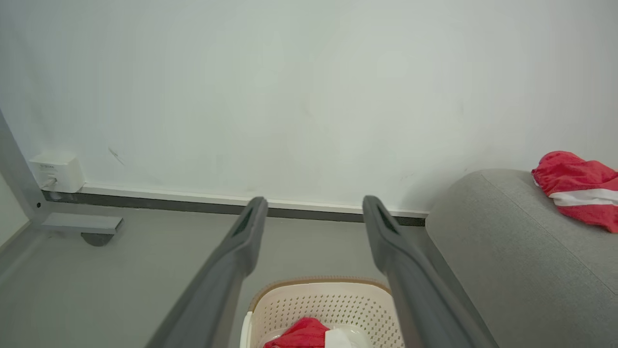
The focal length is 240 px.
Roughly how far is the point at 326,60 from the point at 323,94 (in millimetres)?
74

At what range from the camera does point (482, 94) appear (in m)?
0.619

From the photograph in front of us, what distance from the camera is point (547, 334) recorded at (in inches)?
14.72

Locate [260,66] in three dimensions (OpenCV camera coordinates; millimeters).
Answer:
(-107, -263, 527)

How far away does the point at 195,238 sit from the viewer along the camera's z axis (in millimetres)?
655

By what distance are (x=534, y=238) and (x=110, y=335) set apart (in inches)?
32.91

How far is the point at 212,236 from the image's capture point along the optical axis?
67.2cm

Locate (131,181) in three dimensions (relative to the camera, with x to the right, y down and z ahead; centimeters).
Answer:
(-50.2, -0.5, 65.5)

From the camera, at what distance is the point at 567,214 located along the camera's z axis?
0.432 meters

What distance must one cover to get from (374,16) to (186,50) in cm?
40.8

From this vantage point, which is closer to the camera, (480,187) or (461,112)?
(480,187)

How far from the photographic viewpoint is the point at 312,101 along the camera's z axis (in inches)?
23.05

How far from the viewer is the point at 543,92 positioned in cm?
62.8

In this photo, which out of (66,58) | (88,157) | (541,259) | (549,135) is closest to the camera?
(541,259)

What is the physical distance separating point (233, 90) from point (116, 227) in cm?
42.9

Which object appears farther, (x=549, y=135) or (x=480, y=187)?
(x=549, y=135)

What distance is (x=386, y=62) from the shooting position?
0.549m

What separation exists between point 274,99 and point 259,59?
3.61 inches

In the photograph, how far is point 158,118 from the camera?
0.567m

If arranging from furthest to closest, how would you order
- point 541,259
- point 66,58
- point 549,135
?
point 549,135, point 66,58, point 541,259

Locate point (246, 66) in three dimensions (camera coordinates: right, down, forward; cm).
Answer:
(-13.9, -26.2, 52.4)

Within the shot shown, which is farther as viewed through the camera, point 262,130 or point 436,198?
point 436,198

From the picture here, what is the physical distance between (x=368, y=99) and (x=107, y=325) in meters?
0.753
